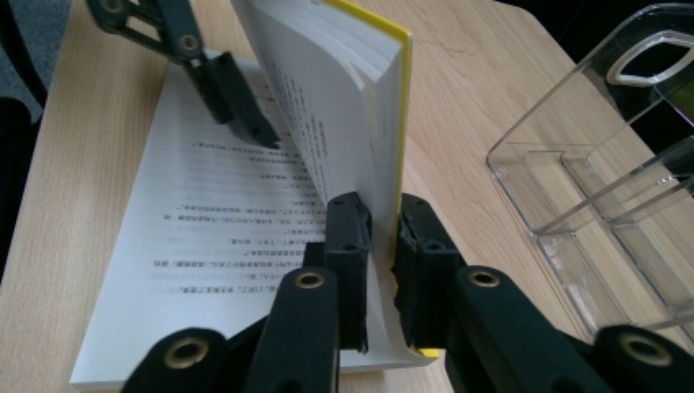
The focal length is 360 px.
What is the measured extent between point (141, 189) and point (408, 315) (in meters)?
0.17

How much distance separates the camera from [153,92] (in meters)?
0.23

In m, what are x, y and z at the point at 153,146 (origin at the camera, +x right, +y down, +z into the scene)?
(-0.116, -0.031, 0.213)

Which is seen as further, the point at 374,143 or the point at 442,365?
the point at 442,365

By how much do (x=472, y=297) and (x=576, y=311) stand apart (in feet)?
0.77

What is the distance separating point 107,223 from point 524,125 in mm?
289

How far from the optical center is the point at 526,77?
43.3cm

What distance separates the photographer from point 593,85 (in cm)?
25.3

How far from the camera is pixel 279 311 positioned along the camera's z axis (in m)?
0.06

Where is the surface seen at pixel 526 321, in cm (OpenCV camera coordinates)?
(3.1, 2.1, 6.0)

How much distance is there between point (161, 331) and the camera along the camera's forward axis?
0.525 feet

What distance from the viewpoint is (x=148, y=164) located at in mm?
205

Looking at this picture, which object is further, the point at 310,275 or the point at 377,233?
the point at 377,233

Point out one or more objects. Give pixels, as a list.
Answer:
- yellow-covered book [352,90]

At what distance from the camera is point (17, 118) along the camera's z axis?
0.28 meters

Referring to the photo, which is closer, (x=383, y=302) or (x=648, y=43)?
(x=383, y=302)

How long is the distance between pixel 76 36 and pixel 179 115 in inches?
3.65

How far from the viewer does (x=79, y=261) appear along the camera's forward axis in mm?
165
